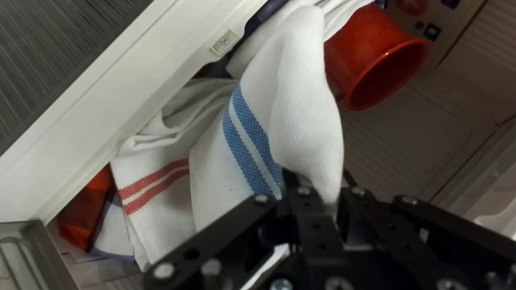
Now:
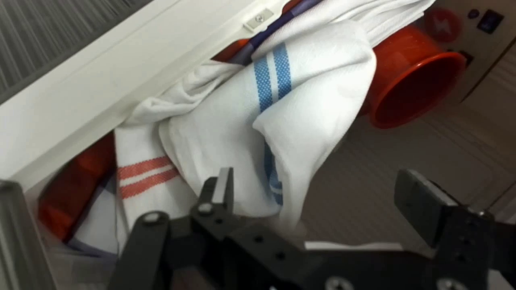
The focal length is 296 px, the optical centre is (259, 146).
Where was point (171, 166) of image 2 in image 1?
[167, 177]
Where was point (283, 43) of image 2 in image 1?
[249, 59]
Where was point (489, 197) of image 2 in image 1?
[466, 153]
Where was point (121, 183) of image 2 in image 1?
[124, 202]
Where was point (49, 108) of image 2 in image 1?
[50, 152]
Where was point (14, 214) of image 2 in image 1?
[42, 248]
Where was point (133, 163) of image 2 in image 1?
[131, 184]
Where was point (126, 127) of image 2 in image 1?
[120, 157]
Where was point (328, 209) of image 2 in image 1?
hidden
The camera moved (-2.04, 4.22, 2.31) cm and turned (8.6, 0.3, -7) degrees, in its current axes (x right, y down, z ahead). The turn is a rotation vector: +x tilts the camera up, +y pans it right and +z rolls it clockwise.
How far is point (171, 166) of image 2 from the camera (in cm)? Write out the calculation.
In image 1: (167, 177)
Lens distortion: small
Corrected for the turn = (167, 177) rotated by (-8.6, -0.3, 7) degrees = (157, 211)
Disparity in y = 211 - 166 = 45 px
Pixels from centre = 211 - 146 = 65 px
Depth = (focal length * move down - pixels from centre * move ahead) / disparity = (296 * 4.22 - 65 * 2.31) / 45 = (1249.12 - 150.15) / 45 = 1098.97 / 45 = 24.4 cm
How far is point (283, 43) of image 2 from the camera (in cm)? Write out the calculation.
In image 1: (249, 59)
Lens distortion: small
Corrected for the turn = (249, 59) rotated by (-8.6, -0.3, 7) degrees = (255, 105)
Disparity in y = 105 - 43 = 62 px
Pixels from centre = 105 - 146 = -41 px
Depth = (focal length * move down - pixels from centre * move ahead) / disparity = (296 * 4.22 - (-41) * 2.31) / 62 = (1249.12 - (-94.71)) / 62 = 1343.83 / 62 = 21.7 cm
